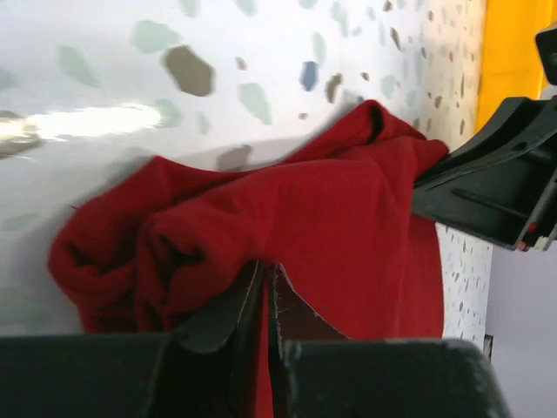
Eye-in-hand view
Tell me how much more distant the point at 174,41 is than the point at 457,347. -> about 8.1 centimetres
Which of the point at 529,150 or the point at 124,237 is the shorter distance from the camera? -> the point at 124,237
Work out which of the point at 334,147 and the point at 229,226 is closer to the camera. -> the point at 229,226
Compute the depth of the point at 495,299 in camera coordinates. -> about 70.8 centimetres
